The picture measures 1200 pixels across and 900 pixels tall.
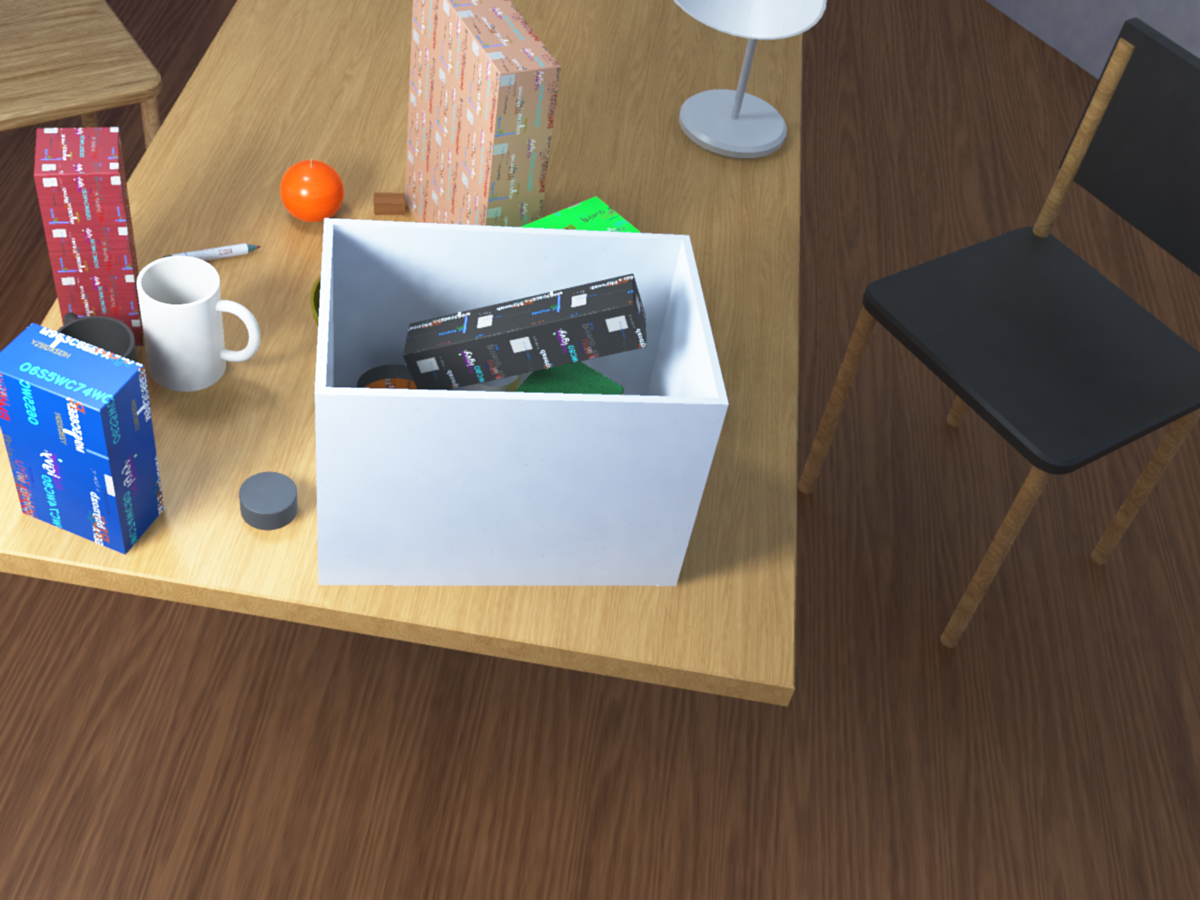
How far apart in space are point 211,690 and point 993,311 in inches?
52.35

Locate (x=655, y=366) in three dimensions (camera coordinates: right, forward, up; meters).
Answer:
(0.050, 1.241, 0.076)

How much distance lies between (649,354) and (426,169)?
33.8 centimetres

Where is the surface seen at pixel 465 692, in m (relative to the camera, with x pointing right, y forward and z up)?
(-0.204, 2.082, -0.368)

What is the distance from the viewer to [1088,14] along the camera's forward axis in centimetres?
362.5

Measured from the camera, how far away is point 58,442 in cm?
104.2

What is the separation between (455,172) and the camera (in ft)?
4.331

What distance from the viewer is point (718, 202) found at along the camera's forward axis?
1565mm

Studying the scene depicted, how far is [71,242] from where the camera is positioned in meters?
1.179

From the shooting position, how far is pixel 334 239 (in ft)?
3.631

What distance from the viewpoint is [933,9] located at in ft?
12.497

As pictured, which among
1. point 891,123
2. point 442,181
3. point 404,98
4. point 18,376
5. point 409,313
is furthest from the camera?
point 891,123

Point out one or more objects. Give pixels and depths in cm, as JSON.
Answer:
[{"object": "mug", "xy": [188, 329], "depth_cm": 119.7}, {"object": "cylinder", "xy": [268, 500], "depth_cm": 114.6}]

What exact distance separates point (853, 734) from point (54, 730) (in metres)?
1.183

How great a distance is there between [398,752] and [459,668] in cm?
17.2

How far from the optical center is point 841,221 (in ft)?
10.029

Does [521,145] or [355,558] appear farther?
[521,145]

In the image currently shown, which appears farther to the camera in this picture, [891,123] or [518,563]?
[891,123]
